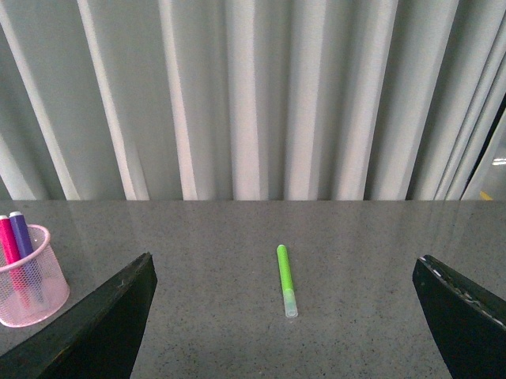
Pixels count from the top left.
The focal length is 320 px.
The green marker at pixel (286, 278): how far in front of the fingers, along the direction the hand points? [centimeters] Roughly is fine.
About 25 centimeters, forward only.
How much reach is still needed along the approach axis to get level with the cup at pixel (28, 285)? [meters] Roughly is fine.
0.19 meters along the approach axis.
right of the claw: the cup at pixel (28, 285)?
no
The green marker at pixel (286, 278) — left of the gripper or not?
no
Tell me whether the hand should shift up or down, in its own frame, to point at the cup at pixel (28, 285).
In the end effector's frame, pointing straight at the cup at pixel (28, 285) requires the gripper to move down.
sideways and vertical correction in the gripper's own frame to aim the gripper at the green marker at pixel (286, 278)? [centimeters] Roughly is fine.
Go 4 centimeters to the right and 26 centimeters down.
